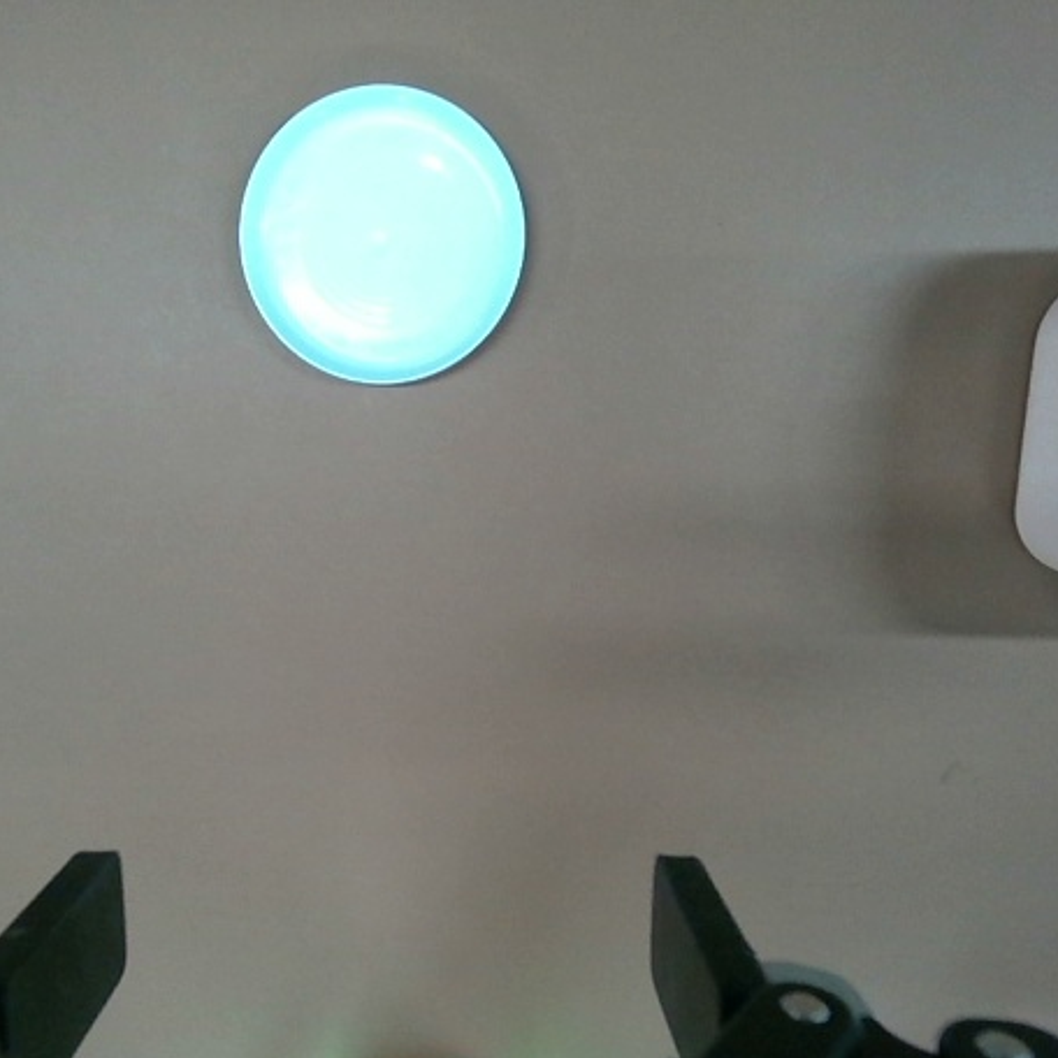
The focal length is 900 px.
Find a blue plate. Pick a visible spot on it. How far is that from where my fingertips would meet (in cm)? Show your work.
Where the fingertips would meet: at (387, 906), depth ≈ 16.4 cm
Blue plate: at (381, 214), depth ≈ 58.9 cm
Ahead = object depth - fingertip depth = 58.9 - 16.4 = 42.5 cm
Right of the fingertips ≈ -3.0 cm
Down from the fingertips ≈ -29.4 cm
Straight-line distance = √(ahead² + right² + down²) = √(42.5² + (-3.0)² + (-29.4)²) = 51.8 cm
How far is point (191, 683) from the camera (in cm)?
66.1
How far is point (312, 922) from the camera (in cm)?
69.3
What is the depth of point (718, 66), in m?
0.57
